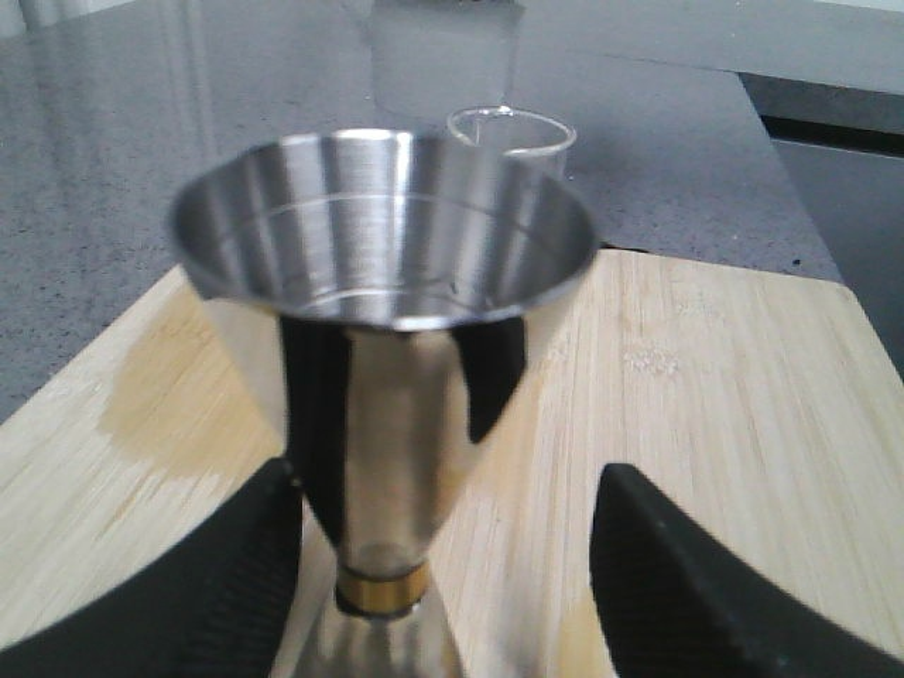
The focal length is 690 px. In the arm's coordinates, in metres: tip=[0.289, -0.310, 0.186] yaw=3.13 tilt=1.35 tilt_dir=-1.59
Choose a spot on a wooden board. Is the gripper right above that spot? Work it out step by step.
Wooden board: pixel (749, 387)
Spot straight below the gripper: (444, 601)
Error right in the picture ~ 0.108 m
Error up in the picture ~ 0.110 m
Picture right, in the arm's axes = (cos(yaw), sin(yaw)) = (cos(3.13), sin(3.13)) = (-1.000, 0.012)
Picture up, in the arm's axes = (-sin(yaw), cos(yaw)) = (-0.012, -1.000)
Move = error right * picture right + error up * picture up = 0.108 * (-1.000, 0.012) + 0.110 * (-0.012, -1.000) = (-0.109, -0.109) m
Target = tip + move = (0.289, -0.310) + (-0.109, -0.109) = (0.180, -0.419) m
Distance to move = sqrt((-0.109)**2 + (-0.109)**2) = 0.154 m
Lined up (within 0.02 m)? 0.154 >= 0.02, so no
